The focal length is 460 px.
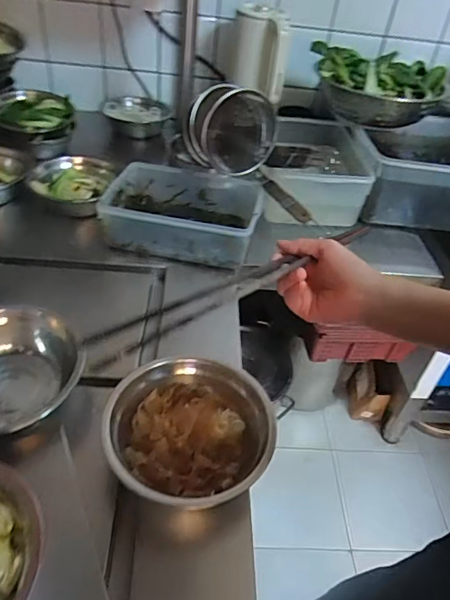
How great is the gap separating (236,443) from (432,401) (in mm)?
991

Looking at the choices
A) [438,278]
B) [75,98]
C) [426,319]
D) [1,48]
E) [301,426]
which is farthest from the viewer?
[301,426]

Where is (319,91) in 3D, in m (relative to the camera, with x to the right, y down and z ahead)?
(0.266, -0.586, 1.302)

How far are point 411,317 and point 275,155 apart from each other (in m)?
0.533

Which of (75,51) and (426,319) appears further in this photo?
(75,51)

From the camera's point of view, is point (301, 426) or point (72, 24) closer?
point (72, 24)

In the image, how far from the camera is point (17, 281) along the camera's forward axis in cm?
77.7

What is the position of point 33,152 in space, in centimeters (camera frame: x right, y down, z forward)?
(-42.8, -32.9, 103.3)

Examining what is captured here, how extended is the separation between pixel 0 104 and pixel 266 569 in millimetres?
1296

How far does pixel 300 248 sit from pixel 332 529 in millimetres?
1104

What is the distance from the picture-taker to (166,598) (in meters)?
0.480

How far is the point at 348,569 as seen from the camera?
1.219 meters

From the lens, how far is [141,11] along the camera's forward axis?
1153 mm

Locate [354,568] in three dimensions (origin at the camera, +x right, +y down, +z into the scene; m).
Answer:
(0.342, 0.707, 1.222)

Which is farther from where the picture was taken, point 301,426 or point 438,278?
point 301,426

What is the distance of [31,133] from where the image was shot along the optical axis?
1.007 meters

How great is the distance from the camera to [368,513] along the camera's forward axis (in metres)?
1.348

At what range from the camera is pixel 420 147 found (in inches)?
45.31

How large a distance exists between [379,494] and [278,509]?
0.313 metres

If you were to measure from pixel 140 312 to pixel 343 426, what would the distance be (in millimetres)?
977

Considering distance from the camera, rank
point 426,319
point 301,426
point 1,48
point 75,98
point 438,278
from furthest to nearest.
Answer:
point 301,426
point 75,98
point 1,48
point 438,278
point 426,319

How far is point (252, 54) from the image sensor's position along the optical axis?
1.198m

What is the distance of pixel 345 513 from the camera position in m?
1.346
